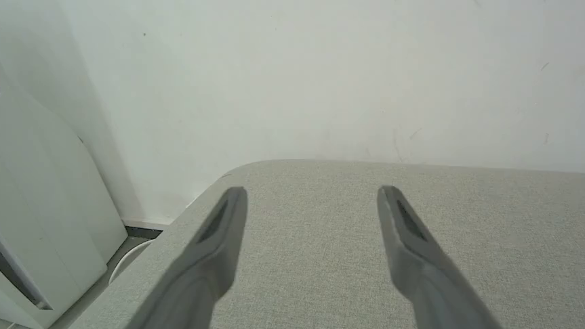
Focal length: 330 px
From where this photo was taken, how far away is the spot at pixel <32, 99>? Answer: 714 mm
how far away is the spot at pixel <516, 109> from the camera in this shot Answer: 531 mm
Does the gap between the lens and the spot at pixel <459, 288> exceed 40 mm? Answer: Yep
What is the depth value of the spot at pixel <493, 267>? Answer: 277 mm
Tell me how much more distant the spot at pixel <2, 269> is than the spot at pixel <232, 325>. Answer: 381 mm
